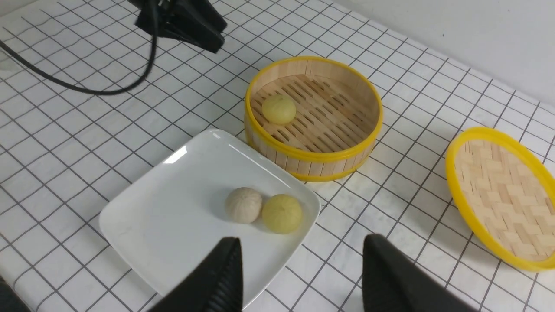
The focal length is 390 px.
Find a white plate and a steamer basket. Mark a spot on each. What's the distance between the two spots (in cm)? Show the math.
White plate: at (164, 222), depth ≈ 54.9 cm
Steamer basket: at (318, 146), depth ≈ 62.0 cm
Difference in the image plane ≈ 24.6 cm
Depth difference = 62.0 − 54.9 = 7.1 cm
Distance = √(difference in the image plane² + depth difference²) = √(24.6² + 7.1²) = 25.6 cm
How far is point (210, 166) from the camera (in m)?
0.613
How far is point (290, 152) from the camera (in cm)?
57.1
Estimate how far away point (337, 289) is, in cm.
51.5
